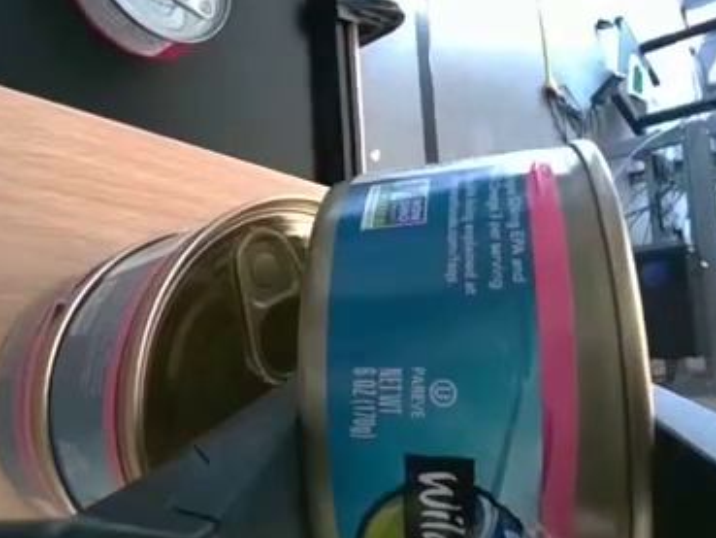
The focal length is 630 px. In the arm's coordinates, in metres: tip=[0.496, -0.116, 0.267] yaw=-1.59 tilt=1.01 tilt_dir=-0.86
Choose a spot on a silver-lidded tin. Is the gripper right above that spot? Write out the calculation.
Silver-lidded tin: pixel (476, 375)
Spot straight below the gripper: (123, 408)
Error right in the picture ≈ -0.023 m (measured parallel to the ground, though from here the point appears right of the landing spot)
Error up in the picture ≈ 0.000 m
Picture right, in the arm's axes = (cos(yaw), sin(yaw)) = (cos(-1.59), sin(-1.59)) = (-0.019, -1.000)
Picture up, in the arm's axes = (-sin(yaw), cos(yaw)) = (1.000, -0.019)
Move = error right * picture right + error up * picture up = -0.023 * (-0.019, -1.000) + 0.000 * (1.000, -0.019) = (0.000, 0.023) m
New position = tip + move = (0.496, -0.116) + (0.000, 0.023) = (0.496, -0.093) m
Distance to move = sqrt(0.000^2 + 0.023^2) = 0.023 m
Lined up (within 0.02 m)? 0.023 >= 0.02, so no
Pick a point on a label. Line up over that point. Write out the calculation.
Label: pixel (449, 307)
Spot straight below the gripper: (123, 408)
Error right in the picture ≈ -0.025 m (measured parallel to the ground, though from here the point appears right of the landing spot)
Error up in the picture ≈ 0.009 m
Picture right, in the arm's axes = (cos(yaw), sin(yaw)) = (cos(-1.59), sin(-1.59)) = (-0.019, -1.000)
Picture up, in the arm's axes = (-sin(yaw), cos(yaw)) = (1.000, -0.019)
Move = error right * picture right + error up * picture up = -0.025 * (-0.019, -1.000) + 0.009 * (1.000, -0.019) = (0.009, 0.025) m
New position = tip + move = (0.496, -0.116) + (0.009, 0.025) = (0.505, -0.091) m
Distance to move = sqrt(0.009^2 + 0.025^2) = 0.027 m
Lined up before the move (within 0.02 m)? 0.027 >= 0.02, so no
